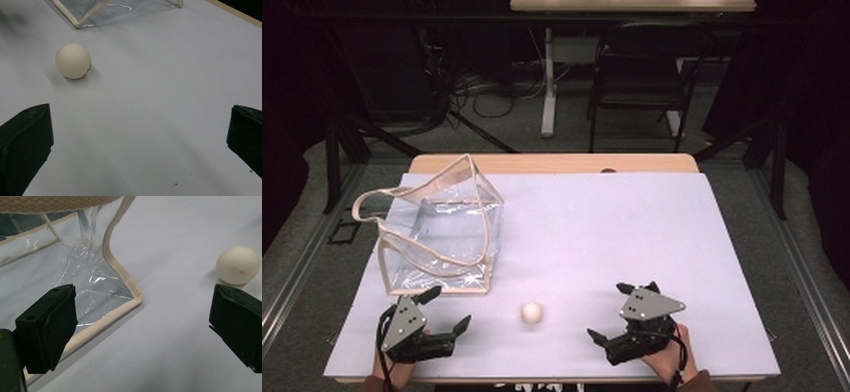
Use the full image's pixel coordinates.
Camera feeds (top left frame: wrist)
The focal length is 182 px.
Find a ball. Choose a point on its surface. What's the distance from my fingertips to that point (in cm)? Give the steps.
Where the fingertips would meet: at (138, 110), depth ~ 11.2 cm
Ball: at (73, 60), depth ~ 19.3 cm
Ahead = object depth - fingertip depth = 19.3 - 11.2 = 8.1 cm
Right of the fingertips ~ -6.3 cm
Down from the fingertips ~ -4.8 cm
Straight-line distance = sqrt(ahead**2 + right**2 + down**2) = sqrt(8.1**2 + (-6.3)**2 + (-4.8)**2) = 11.3 cm
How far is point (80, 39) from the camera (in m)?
0.274
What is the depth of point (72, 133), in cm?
17.2
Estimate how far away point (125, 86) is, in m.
0.218
